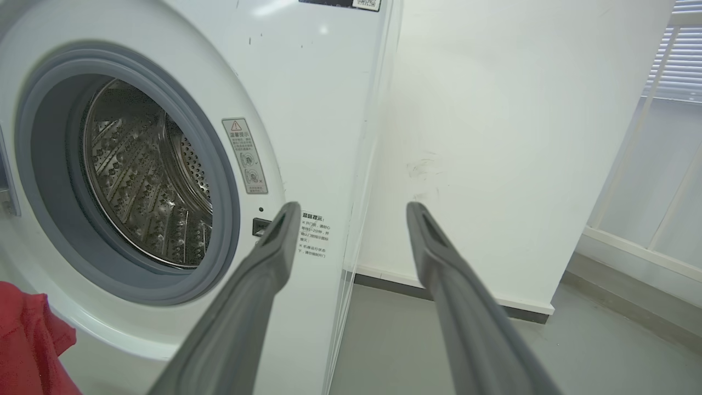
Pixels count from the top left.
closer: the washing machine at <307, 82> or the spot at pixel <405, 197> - The washing machine at <307, 82>.
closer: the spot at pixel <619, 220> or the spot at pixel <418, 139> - The spot at pixel <418, 139>.
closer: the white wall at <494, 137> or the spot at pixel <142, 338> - The spot at pixel <142, 338>.
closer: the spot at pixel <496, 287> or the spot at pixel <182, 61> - The spot at pixel <182, 61>.
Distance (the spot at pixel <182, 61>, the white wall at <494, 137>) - 812 millimetres.
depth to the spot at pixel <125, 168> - 616 millimetres.
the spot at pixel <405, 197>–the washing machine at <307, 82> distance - 719 millimetres.
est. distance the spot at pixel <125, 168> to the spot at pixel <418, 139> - 782 millimetres.
